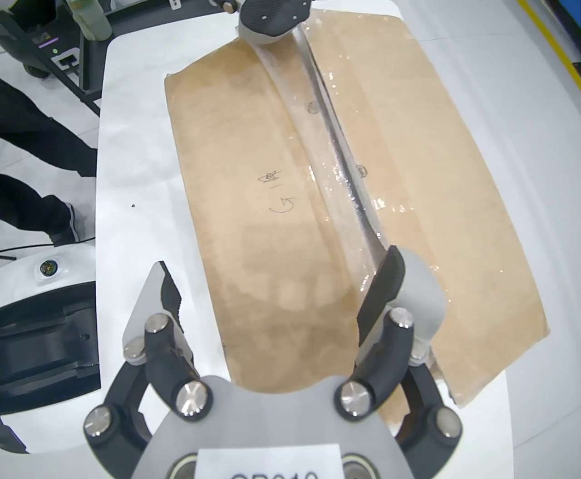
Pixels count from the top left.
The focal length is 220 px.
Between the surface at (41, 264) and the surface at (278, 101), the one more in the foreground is the surface at (278, 101).
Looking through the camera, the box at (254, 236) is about 6.5 inches away.
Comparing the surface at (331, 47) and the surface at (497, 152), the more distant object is the surface at (497, 152).
